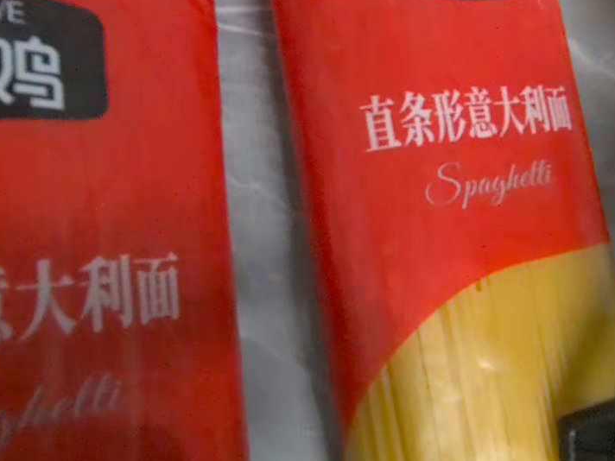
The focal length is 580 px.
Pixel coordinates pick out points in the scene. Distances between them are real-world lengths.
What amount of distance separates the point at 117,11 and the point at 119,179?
31 mm

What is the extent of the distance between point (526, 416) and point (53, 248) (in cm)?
10.7

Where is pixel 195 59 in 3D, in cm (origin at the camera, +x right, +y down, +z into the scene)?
(-2.3, -3.4, 12.5)

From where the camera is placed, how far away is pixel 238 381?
0.416 ft

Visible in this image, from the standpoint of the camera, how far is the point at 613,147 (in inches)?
7.49

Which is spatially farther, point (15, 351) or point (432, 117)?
point (432, 117)

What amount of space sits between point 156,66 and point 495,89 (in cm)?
8.2

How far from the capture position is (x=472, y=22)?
143 mm

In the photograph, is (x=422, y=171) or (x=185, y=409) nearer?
(x=185, y=409)

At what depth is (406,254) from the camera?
13.1 centimetres

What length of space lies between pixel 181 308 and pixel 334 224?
3.9cm

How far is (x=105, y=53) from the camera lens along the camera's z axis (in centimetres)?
11.2

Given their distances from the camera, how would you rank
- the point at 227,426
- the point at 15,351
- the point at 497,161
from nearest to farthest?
1. the point at 15,351
2. the point at 227,426
3. the point at 497,161

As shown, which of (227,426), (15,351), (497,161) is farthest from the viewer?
(497,161)

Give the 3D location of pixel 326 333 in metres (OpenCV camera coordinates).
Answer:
(0.005, 0.023, 0.140)

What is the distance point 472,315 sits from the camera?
133mm

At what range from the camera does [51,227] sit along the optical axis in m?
0.10

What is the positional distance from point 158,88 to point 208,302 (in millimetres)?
41

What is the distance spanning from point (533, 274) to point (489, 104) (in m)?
0.04

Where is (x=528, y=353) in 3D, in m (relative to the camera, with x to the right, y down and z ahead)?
(0.055, 0.028, 0.138)

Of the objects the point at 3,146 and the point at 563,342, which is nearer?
the point at 3,146

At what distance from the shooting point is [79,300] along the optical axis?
0.10m

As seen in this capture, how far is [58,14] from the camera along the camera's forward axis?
10.8 cm
